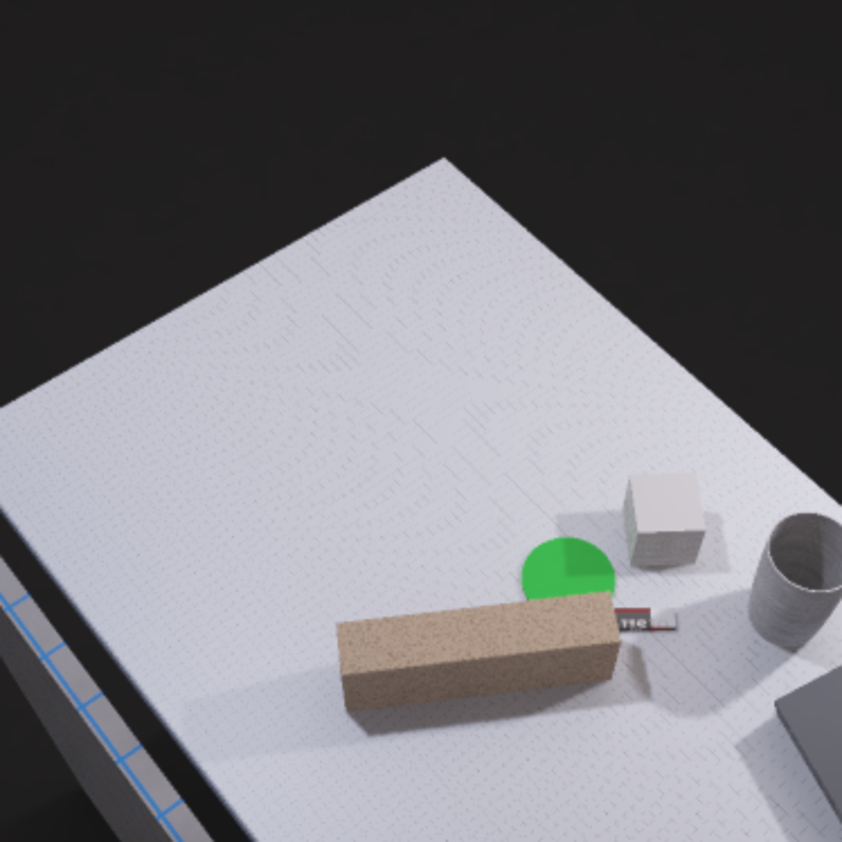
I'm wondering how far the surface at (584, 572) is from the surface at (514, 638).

Approx. 14.7 cm.

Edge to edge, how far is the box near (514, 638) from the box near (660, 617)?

Approx. 0.9 cm.

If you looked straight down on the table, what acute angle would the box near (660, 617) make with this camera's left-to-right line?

Approx. 0 degrees.

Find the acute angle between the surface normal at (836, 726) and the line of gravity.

Approx. 17 degrees.

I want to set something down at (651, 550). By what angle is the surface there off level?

Approx. 90 degrees.

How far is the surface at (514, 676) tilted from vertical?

Approx. 0 degrees.

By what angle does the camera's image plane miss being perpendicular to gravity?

Approx. 35 degrees.

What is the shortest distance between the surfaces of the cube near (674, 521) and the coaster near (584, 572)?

Approx. 1.7 cm.

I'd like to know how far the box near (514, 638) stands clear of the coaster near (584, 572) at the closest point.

Approx. 1.2 cm.

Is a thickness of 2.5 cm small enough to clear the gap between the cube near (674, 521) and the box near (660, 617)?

Yes.

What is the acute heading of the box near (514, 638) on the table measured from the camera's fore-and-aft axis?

Approx. 84 degrees.

